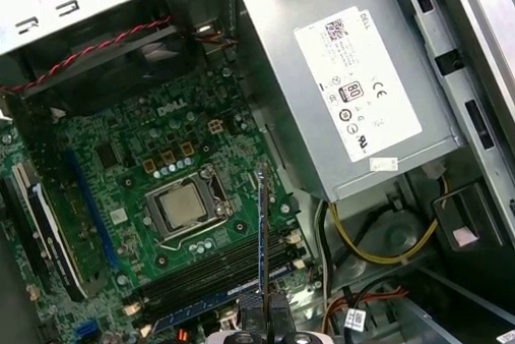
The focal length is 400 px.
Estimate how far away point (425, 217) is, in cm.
36.5
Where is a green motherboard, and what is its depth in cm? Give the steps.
Pixel: (125, 204)
Edges: (11, 248), (268, 154)
Size in the image = √((268 − 11)² + (248 − 154)²) = 274 px
Real size ≈ 24.1 cm
Depth = focal length × real size / size in the image = 400 × 24.1 / 274 = 35.2 cm
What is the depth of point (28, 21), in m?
0.202
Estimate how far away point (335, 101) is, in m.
0.218
